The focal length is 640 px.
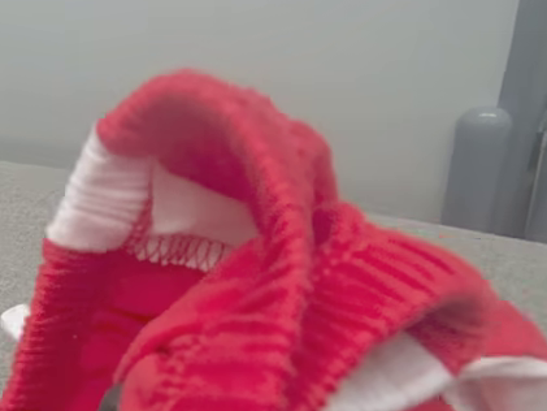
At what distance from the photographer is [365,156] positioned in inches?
23.33

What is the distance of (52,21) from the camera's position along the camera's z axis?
58.4cm

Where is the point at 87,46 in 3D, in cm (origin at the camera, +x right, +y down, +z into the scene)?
(-16.7, -14.2, 59.1)

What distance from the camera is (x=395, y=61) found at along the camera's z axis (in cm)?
53.1

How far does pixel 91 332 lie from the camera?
4.14 inches

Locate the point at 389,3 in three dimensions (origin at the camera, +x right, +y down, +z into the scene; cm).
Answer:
(7.6, -13.6, 50.3)

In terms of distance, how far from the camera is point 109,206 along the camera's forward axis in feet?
0.325

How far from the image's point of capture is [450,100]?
54.2 cm

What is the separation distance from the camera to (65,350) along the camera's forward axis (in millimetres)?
103

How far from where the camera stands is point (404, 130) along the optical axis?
56.9cm

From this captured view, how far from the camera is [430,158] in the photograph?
1.903ft

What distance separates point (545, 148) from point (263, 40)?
0.762ft

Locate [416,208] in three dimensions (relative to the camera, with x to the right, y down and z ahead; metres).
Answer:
(0.124, 0.006, 0.614)

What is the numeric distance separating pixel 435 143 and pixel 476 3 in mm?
115

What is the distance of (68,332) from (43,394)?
0.039 feet
